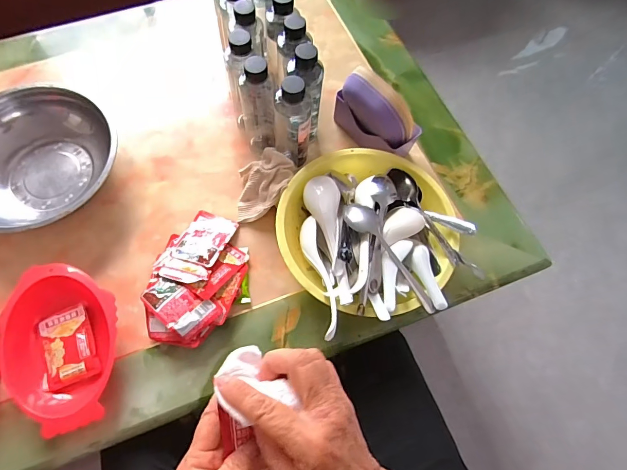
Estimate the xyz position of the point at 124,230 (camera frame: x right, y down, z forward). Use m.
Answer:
(-0.301, -0.008, 0.582)

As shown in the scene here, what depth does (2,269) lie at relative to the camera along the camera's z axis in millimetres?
538

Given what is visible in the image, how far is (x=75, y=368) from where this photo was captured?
1.593 ft

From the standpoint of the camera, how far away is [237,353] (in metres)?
0.29

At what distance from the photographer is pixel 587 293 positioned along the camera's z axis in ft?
3.71

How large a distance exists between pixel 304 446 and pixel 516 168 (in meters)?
1.24

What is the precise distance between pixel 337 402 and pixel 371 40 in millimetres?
721

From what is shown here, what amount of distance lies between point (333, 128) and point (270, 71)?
14.5 centimetres

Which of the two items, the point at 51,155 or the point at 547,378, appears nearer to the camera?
the point at 51,155

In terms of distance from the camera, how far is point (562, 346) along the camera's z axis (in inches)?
41.56

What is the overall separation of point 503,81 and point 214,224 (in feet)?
4.35

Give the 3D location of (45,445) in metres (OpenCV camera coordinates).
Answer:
(-0.343, 0.269, 0.457)

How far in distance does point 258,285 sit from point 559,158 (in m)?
1.07

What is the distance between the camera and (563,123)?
1227mm

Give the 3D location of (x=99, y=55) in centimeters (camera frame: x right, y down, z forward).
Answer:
(-44.7, -37.2, 75.4)

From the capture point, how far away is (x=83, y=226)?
0.58 m

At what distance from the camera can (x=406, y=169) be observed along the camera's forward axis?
590 millimetres

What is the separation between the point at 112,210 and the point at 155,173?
0.09 meters

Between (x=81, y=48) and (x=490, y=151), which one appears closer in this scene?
(x=81, y=48)

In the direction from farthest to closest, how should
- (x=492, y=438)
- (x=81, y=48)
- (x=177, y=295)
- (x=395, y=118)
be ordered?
(x=492, y=438) → (x=81, y=48) → (x=395, y=118) → (x=177, y=295)

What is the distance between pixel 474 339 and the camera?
1035 millimetres

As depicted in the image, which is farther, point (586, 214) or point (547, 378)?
point (586, 214)

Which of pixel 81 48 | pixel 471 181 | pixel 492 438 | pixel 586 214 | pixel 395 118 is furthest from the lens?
pixel 586 214
